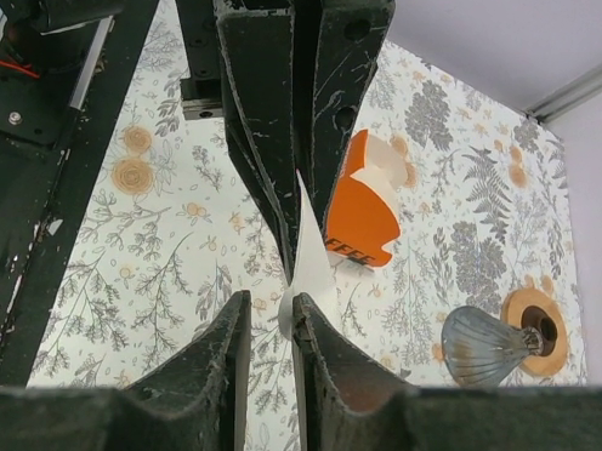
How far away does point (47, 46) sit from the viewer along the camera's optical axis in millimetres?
407

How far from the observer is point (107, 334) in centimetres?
39.4

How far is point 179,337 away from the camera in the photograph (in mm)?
424

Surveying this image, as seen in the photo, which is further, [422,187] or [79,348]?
[422,187]

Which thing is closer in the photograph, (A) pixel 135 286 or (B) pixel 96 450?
(B) pixel 96 450

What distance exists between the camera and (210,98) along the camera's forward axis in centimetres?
21.0

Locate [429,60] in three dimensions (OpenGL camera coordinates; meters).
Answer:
(0.215, 0.279, -0.825)

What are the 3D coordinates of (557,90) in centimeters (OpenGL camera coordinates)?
(45.0, 23.7, -86.4)

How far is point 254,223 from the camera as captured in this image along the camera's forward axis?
0.504 meters

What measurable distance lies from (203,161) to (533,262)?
51.1 centimetres

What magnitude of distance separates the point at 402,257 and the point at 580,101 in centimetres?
51.0

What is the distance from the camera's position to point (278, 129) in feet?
0.534

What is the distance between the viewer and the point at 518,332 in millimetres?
541

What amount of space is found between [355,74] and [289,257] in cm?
7.3

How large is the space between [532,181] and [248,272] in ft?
1.752

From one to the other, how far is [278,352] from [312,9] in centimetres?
37.6

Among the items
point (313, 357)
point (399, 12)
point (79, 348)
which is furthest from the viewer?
point (399, 12)

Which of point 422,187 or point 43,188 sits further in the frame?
point 422,187

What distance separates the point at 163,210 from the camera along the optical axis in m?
0.457

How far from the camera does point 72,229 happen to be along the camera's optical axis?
0.414m

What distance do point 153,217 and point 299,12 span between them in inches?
13.41

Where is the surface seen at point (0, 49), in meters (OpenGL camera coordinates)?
(-0.269, 0.158, -0.417)

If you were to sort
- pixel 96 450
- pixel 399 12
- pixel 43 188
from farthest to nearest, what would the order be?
pixel 399 12 > pixel 43 188 > pixel 96 450
